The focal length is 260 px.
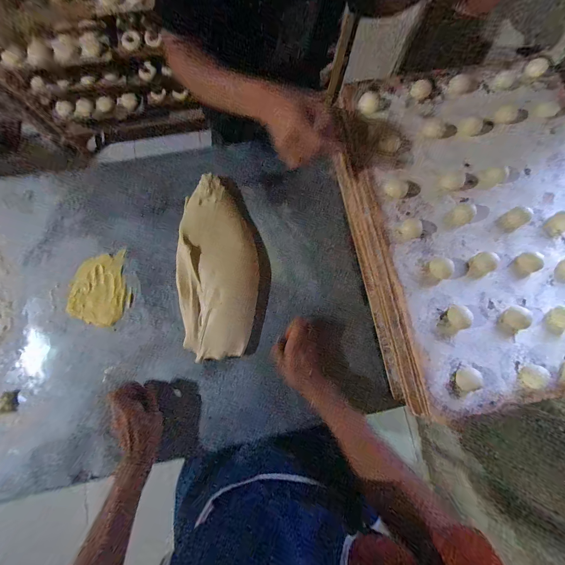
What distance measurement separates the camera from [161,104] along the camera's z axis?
141.9 centimetres

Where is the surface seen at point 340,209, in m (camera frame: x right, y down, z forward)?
(0.131, -0.164, 0.590)

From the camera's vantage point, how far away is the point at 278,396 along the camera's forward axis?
1.624ft

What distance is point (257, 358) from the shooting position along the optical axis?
513 millimetres

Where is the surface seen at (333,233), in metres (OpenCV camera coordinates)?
(0.113, -0.107, 0.578)

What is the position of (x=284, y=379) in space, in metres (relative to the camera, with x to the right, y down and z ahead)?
(0.004, 0.184, 0.499)

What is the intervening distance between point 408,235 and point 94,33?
1.505m

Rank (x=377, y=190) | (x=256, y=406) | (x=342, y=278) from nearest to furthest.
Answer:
(x=377, y=190), (x=256, y=406), (x=342, y=278)

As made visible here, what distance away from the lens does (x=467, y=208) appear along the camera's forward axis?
1.454 ft

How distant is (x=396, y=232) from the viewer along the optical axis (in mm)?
435

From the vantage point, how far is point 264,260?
0.554m

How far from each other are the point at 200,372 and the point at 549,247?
0.650 metres

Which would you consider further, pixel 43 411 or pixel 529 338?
pixel 43 411

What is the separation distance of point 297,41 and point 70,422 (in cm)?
84.5

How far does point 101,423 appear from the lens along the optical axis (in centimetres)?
48.8

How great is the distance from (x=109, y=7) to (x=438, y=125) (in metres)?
1.346

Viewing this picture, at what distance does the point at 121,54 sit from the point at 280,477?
5.488ft

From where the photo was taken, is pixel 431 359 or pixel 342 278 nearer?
pixel 431 359

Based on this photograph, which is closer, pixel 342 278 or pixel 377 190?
pixel 377 190

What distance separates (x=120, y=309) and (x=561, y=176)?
2.816 feet

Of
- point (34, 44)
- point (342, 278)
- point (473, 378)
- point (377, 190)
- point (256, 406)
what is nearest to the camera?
point (473, 378)

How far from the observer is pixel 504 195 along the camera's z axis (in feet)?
1.491

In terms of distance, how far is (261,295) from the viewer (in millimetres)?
536
